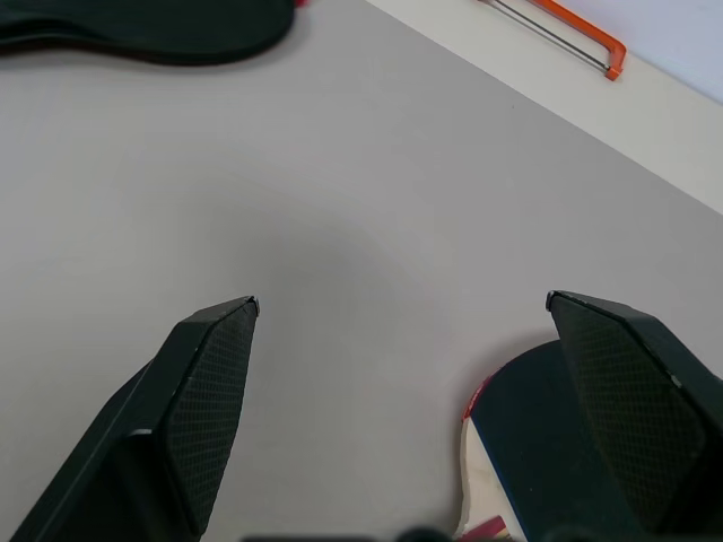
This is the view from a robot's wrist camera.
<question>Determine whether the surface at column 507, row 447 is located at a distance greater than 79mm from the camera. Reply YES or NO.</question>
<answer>YES</answer>
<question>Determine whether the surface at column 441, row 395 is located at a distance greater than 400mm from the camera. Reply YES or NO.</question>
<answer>NO</answer>
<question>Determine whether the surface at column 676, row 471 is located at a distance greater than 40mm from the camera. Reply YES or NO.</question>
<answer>YES</answer>
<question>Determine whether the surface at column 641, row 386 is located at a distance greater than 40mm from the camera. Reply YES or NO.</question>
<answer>YES</answer>
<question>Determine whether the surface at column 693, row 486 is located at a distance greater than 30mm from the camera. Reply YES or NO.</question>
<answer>YES</answer>
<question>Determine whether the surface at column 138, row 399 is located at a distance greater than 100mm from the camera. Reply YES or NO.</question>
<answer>NO</answer>
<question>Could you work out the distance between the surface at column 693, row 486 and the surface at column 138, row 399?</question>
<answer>around 79mm</answer>
